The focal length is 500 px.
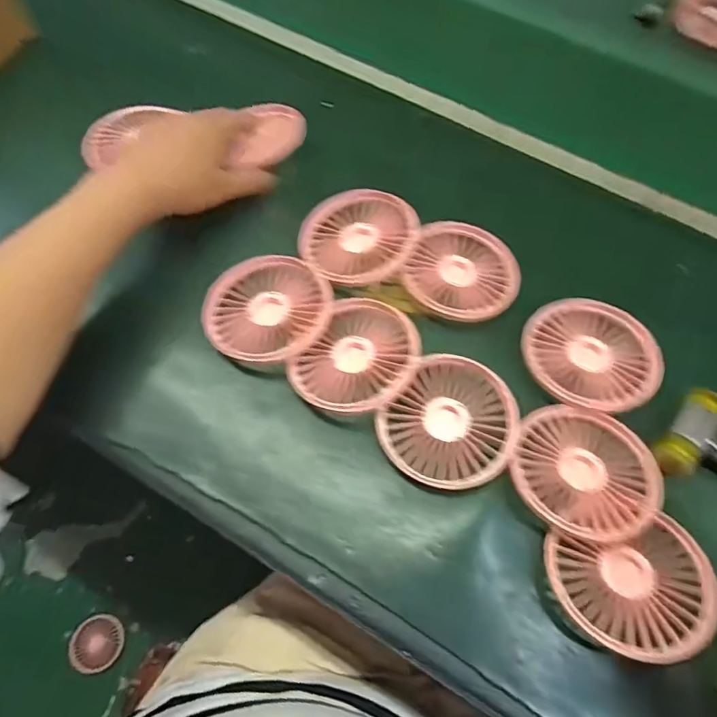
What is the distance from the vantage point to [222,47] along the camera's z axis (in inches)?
20.35

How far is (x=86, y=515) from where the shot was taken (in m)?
0.992

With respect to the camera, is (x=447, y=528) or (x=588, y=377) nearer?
(x=447, y=528)

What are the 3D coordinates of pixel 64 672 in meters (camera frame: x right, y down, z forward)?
(-0.516, 0.552, 0.886)

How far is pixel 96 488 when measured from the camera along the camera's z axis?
100.8 cm

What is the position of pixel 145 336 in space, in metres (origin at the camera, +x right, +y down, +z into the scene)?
(-0.180, -0.019, 0.425)

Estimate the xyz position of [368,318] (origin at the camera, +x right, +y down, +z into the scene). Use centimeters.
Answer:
(0.7, -2.9, 36.4)

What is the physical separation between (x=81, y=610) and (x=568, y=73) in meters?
1.138

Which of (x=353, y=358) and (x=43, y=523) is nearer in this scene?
(x=353, y=358)

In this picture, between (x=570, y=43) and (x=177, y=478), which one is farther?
(x=570, y=43)

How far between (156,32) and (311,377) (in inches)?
16.40

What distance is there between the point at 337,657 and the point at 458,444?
0.729 ft

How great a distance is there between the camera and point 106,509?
3.299 ft

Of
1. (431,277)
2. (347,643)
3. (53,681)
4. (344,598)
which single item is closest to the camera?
(344,598)

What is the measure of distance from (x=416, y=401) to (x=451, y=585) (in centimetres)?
11.5

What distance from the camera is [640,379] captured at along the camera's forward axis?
0.343 meters

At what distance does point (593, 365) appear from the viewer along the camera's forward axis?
0.352 meters

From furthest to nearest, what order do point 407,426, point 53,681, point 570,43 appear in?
point 53,681, point 570,43, point 407,426

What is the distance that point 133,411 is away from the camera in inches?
14.22

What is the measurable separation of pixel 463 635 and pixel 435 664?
0.022m

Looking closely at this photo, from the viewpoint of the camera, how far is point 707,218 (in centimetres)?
41.2

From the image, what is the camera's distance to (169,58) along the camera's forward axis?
51.9 cm

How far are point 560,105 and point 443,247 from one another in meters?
0.362
